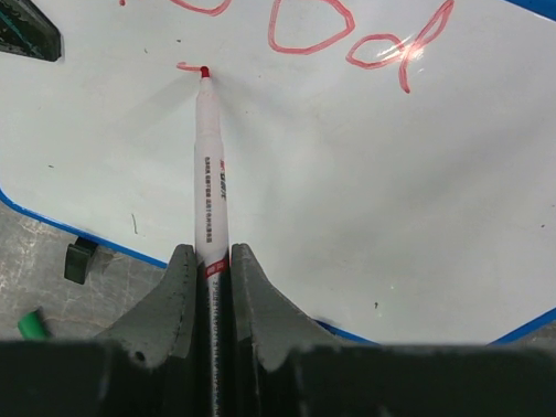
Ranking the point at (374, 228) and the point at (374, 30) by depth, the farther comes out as the point at (374, 228).
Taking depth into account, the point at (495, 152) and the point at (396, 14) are 2.7 inches apart.
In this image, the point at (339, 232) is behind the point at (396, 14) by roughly 3.2 inches.
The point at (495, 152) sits 7.4 inches from the camera.
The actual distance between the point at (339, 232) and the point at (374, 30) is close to 4.1 inches.
